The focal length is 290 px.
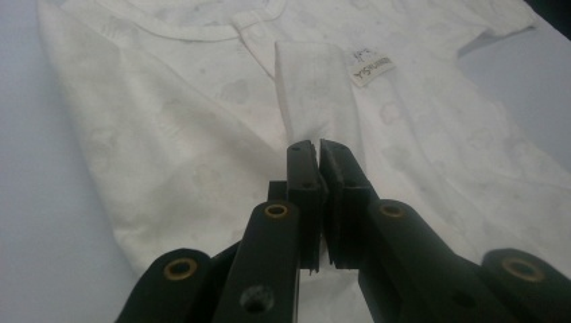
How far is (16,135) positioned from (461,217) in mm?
211

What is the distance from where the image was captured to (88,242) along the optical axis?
110mm

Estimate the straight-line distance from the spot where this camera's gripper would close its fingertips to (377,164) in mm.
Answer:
61

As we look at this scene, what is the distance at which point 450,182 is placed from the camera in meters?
0.167

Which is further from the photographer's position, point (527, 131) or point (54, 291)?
point (527, 131)

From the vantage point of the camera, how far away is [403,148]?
0.547 ft

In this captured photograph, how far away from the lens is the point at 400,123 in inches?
6.88

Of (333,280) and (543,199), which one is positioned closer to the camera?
(333,280)

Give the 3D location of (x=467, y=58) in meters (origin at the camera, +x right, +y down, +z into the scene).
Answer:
(0.146, -0.083, 0.233)

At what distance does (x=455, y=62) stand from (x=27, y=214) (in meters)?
0.269

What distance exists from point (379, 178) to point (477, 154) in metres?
0.081

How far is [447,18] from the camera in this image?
0.797 ft

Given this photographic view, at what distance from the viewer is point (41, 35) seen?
126 millimetres

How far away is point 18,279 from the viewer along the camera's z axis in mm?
101

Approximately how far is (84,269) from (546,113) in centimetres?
31.5

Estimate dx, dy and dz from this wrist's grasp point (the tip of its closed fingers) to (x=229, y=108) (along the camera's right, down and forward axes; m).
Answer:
(-0.038, -0.029, 0.036)

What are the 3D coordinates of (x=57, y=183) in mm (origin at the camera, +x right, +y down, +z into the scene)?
(-91, 9, 116)

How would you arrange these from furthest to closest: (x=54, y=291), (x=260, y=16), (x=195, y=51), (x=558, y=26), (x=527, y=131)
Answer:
(x=558, y=26)
(x=527, y=131)
(x=260, y=16)
(x=195, y=51)
(x=54, y=291)

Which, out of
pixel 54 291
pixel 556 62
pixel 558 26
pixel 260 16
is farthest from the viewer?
pixel 558 26

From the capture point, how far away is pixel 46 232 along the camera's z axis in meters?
0.108

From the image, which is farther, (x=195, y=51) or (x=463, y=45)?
(x=463, y=45)

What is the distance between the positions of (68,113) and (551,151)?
29.6 centimetres

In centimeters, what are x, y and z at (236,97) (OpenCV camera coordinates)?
(-2.6, -3.4, 15.4)

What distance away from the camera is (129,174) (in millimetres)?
104

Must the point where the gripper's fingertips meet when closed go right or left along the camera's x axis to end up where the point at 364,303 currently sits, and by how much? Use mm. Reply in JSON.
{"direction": "right", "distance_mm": 20}

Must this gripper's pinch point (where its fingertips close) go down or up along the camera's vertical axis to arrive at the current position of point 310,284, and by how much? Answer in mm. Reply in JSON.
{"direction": "down", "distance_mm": 42}

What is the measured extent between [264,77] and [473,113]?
0.144m
